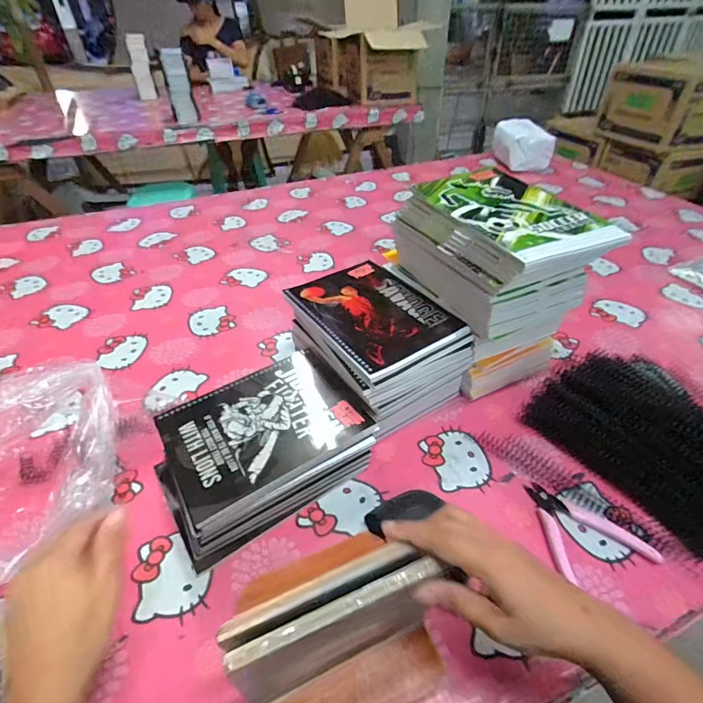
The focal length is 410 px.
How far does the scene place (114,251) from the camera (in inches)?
35.12

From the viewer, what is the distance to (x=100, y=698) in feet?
1.07

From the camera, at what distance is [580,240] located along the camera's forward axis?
42.5cm

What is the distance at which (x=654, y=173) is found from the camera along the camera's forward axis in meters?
1.86

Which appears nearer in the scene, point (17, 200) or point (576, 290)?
point (576, 290)

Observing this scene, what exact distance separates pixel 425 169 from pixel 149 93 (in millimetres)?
1798

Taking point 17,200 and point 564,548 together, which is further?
point 17,200

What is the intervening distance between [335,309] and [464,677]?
38.5 cm

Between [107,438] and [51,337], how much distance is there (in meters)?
0.37

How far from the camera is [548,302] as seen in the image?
0.49m

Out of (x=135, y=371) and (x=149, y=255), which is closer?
(x=135, y=371)

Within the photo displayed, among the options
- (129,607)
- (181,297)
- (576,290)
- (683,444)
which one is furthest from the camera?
(181,297)

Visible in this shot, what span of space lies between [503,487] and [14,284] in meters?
0.92

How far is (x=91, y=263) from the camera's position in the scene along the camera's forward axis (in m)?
0.85

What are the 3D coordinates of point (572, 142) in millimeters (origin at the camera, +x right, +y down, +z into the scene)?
(1251, -1182, 2330)

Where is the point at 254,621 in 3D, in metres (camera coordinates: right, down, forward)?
(-0.063, 0.174, 0.265)

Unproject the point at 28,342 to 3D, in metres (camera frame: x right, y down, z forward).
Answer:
(-0.519, -0.015, 0.661)

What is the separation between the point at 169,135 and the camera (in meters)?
1.78

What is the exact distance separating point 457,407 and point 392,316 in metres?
0.15

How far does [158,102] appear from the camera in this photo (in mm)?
2130

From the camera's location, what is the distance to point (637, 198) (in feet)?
3.65

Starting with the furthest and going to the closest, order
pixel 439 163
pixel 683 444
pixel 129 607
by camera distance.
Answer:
pixel 439 163 > pixel 683 444 > pixel 129 607

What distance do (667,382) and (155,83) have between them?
266.8 cm
